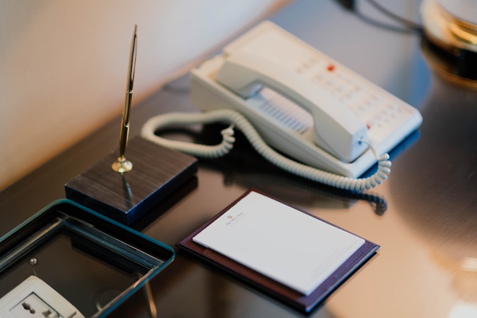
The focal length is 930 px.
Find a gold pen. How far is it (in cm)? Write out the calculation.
Pixel: (126, 111)
Edges: (120, 173), (136, 24)
Size in pixels = sqrt((136 - 120)^2 + (173 - 24)^2) = 150 px
Real size ≈ 14.2 cm
Depth = focal length * real size / size in pixels = 930 * 14.2 / 150 = 88.0 cm
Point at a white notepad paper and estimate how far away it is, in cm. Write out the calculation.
Pixel: (280, 241)
Edges: (208, 225), (347, 258)
Size in pixels = sqrt((347 - 208)^2 + (258 - 225)^2) = 143 px
Real size ≈ 13.1 cm
Depth = focal length * real size / size in pixels = 930 * 13.1 / 143 = 85.2 cm
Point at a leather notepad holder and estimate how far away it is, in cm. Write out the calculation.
Pixel: (272, 283)
Edges: (177, 245), (345, 279)
Size in pixels = sqrt((345 - 177)^2 + (279 - 245)^2) = 171 px
Real size ≈ 15.2 cm
Depth = focal length * real size / size in pixels = 930 * 15.2 / 171 = 82.7 cm
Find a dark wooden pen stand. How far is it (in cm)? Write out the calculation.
Pixel: (132, 182)
Edges: (67, 198), (196, 159)
Size in pixels = sqrt((196 - 67)^2 + (198 - 159)^2) = 135 px
Real size ≈ 13.2 cm
Depth = focal length * real size / size in pixels = 930 * 13.2 / 135 = 90.9 cm
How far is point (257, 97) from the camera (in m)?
0.98
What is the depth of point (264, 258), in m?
0.83
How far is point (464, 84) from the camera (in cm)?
107.1
